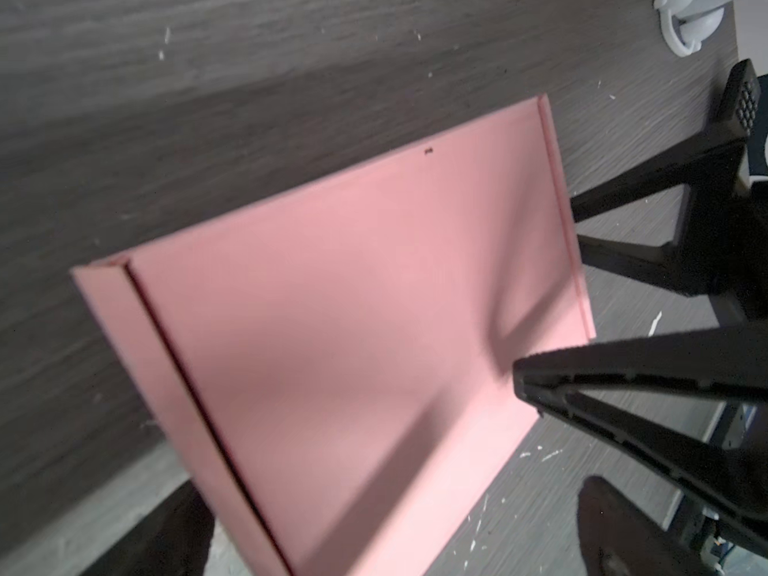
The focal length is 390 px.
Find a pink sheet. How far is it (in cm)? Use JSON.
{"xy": [344, 312], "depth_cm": 9.0}
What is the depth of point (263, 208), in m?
0.079
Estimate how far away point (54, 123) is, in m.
0.097
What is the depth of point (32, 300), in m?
0.096
